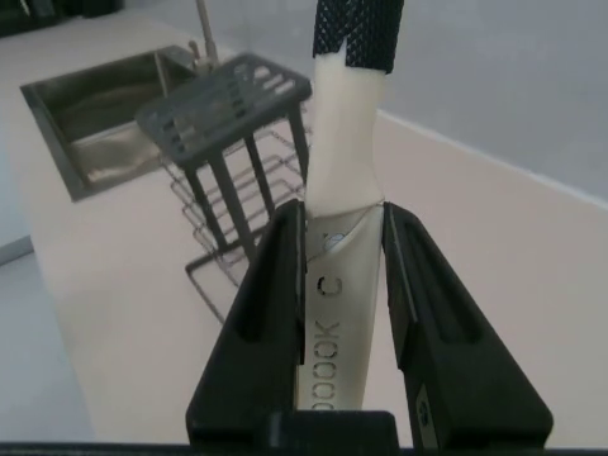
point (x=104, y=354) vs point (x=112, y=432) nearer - Point (x=112, y=432)
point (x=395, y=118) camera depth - 68.9 cm
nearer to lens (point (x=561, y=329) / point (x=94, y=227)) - Point (x=561, y=329)
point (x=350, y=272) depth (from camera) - 11.1 cm
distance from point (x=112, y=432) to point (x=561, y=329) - 39.3 cm
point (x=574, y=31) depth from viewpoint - 42.0 cm
